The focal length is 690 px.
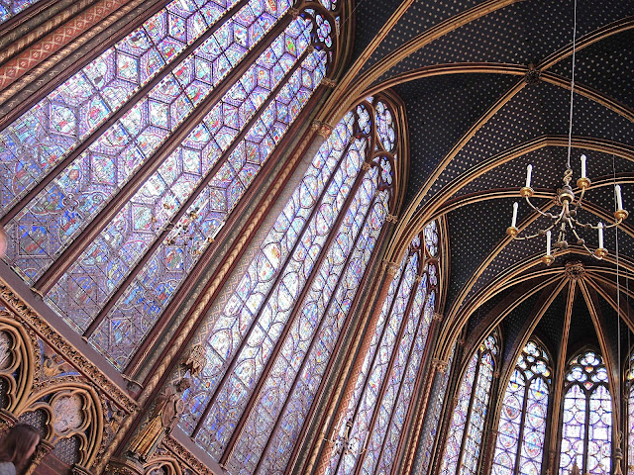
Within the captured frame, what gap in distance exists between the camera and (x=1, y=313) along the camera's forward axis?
7.69 m

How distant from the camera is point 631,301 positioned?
19.8 metres

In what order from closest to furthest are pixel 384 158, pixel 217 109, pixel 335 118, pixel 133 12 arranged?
pixel 133 12
pixel 217 109
pixel 335 118
pixel 384 158

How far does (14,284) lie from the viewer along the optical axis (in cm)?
790

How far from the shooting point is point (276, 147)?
41.2 ft

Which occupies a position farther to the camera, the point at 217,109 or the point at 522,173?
the point at 522,173

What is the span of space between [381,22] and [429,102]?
289 centimetres

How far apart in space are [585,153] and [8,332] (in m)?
13.5

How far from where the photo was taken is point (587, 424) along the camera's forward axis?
1942 centimetres

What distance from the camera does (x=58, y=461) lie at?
27.0 ft

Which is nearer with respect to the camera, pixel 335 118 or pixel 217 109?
pixel 217 109

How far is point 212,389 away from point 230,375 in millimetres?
399

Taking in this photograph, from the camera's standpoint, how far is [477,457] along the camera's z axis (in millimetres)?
19172

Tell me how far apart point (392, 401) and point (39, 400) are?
31.8ft

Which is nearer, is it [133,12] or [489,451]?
[133,12]

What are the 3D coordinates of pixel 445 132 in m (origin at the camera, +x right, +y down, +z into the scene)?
(3.09, -2.54, 16.66)

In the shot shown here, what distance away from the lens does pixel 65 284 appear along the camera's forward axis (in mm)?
8688

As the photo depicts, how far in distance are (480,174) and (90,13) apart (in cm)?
1076

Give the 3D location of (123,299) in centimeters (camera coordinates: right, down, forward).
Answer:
(-264, 84, 944)

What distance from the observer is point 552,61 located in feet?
48.5

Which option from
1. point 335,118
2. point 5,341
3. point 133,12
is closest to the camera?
point 5,341

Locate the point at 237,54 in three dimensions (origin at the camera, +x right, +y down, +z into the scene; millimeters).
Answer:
(-1354, -3104, 11758)

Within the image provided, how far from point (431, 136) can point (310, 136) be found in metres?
4.75
